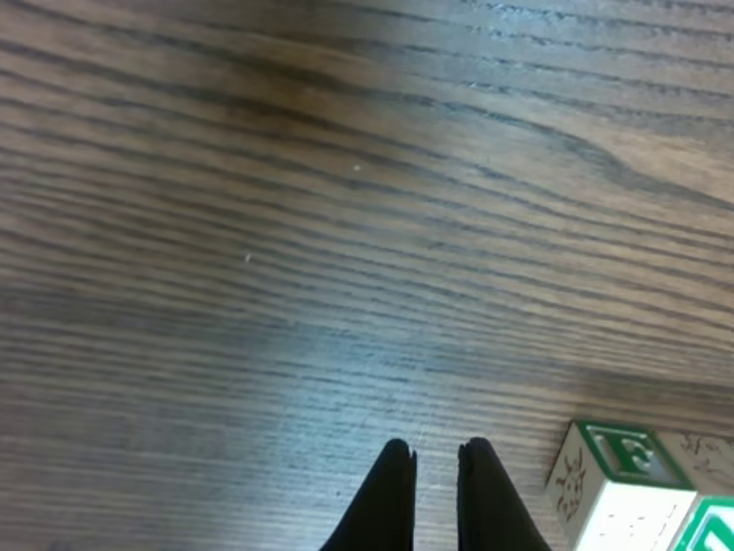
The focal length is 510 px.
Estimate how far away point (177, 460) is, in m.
0.159
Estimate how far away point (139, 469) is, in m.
0.159
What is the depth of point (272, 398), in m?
0.155
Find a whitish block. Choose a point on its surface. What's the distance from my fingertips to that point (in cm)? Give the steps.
Where the fingertips would meet: pixel (424, 466), depth ~ 9.5 cm
Whitish block: pixel (622, 494), depth ~ 14.6 cm
Ahead = object depth - fingertip depth = 14.6 - 9.5 = 5.1 cm
Right of the fingertips ~ 5.6 cm
Down from the fingertips ~ 2.6 cm
Total distance = sqrt(ahead**2 + right**2 + down**2) = sqrt(5.1**2 + 5.6**2 + 2.6**2) = 8.0 cm
